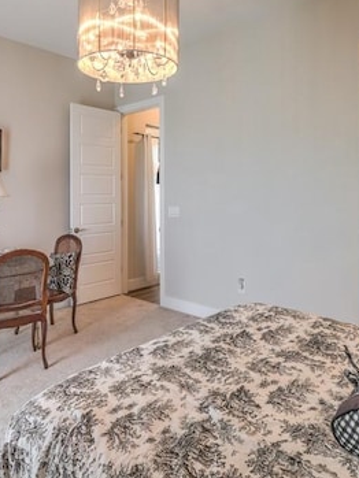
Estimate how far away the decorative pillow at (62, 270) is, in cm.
339.1
